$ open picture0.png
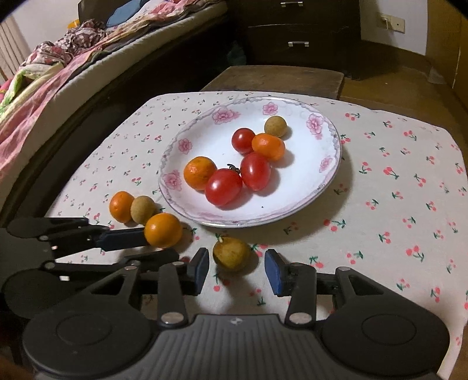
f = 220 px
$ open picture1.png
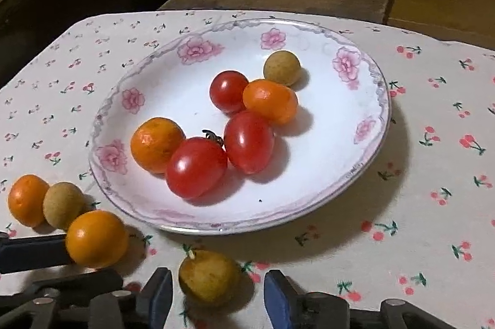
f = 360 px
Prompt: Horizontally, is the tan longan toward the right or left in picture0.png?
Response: left

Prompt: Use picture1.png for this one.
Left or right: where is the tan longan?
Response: left

